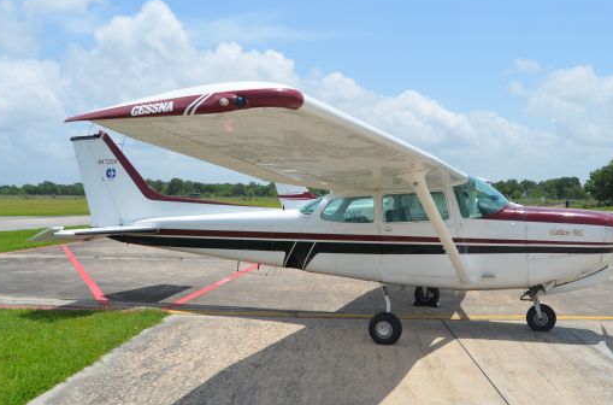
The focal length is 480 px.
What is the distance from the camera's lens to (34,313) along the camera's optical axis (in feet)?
22.8

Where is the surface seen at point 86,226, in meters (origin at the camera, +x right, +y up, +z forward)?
(-12.91, -1.39, 28.61)

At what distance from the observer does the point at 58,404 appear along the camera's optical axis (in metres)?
4.07

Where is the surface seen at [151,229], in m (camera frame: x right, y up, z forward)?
(-2.43, -0.43, 7.62)

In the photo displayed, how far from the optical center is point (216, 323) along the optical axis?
6683 mm

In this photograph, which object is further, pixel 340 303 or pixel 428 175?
pixel 340 303

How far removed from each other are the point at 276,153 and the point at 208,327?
10.1 feet

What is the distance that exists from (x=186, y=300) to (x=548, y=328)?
557 centimetres

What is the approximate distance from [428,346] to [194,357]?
106 inches

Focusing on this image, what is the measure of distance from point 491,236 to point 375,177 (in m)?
1.73

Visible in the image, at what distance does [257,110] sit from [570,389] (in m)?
3.76

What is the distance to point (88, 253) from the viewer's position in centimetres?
1455

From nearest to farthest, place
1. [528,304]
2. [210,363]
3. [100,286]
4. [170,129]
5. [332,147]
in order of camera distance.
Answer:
[170,129]
[332,147]
[210,363]
[528,304]
[100,286]

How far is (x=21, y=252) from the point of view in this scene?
1476cm

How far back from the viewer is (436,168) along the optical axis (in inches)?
210

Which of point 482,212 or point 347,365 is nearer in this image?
point 347,365

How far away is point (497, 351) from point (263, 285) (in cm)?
527

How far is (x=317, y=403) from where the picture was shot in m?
4.07

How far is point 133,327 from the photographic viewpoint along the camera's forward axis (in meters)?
6.30

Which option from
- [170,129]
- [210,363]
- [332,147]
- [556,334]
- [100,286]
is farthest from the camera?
[100,286]

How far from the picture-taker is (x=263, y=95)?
120 inches

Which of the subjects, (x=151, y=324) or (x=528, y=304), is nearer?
(x=151, y=324)

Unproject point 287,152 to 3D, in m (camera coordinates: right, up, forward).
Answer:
(-0.18, 0.46, 4.48)
